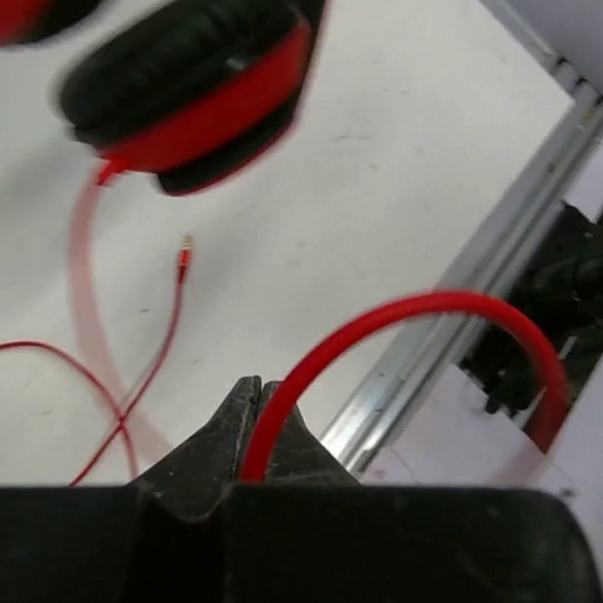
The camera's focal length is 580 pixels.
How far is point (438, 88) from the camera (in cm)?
52.6
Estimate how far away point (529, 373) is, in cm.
47.4
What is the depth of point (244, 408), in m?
0.119
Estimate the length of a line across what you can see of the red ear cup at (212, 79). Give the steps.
Real size ≈ 8.0 cm
Edges: (98, 149), (307, 22)
Apparent size = √((307 − 98)² + (149 − 22)²) = 245 px
